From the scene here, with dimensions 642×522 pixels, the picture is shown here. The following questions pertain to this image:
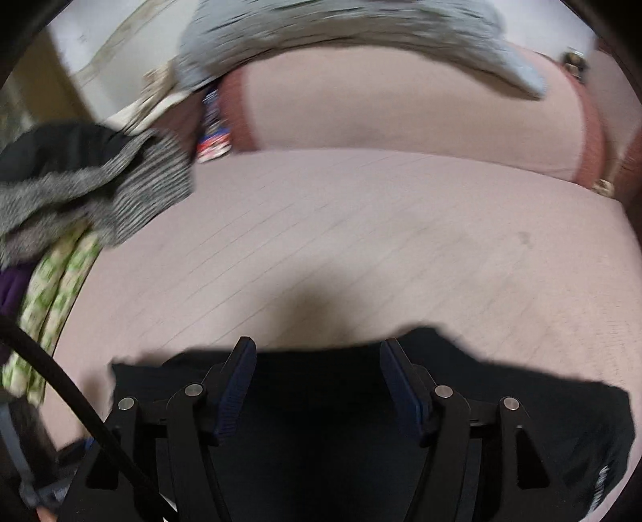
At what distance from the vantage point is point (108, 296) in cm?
28.0

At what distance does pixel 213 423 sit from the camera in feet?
0.202

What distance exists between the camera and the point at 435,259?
0.201m

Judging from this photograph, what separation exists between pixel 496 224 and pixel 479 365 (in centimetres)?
15.6

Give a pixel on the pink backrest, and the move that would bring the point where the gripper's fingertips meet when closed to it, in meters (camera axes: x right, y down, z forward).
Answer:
(401, 109), offset (0.128, -0.292, 0.167)

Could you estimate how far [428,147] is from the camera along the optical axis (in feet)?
1.075

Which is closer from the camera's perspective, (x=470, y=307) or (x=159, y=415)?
(x=159, y=415)

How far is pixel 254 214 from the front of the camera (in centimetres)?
29.1

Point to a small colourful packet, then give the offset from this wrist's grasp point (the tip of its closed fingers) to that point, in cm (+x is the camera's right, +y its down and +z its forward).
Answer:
(213, 141), offset (-22.3, -32.5, 30.7)

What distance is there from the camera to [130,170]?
36.3 centimetres

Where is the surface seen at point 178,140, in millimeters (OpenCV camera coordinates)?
(-281, -274, 386)

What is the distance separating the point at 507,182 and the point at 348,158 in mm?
229

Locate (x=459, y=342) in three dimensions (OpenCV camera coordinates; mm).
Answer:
(107, 49, 158)

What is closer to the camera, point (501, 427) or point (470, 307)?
point (501, 427)

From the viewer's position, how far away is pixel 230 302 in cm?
22.5

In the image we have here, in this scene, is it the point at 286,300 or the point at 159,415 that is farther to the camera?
the point at 286,300

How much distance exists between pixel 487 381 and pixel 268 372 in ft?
0.502

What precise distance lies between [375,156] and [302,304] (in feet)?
0.794

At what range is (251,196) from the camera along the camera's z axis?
31.7cm
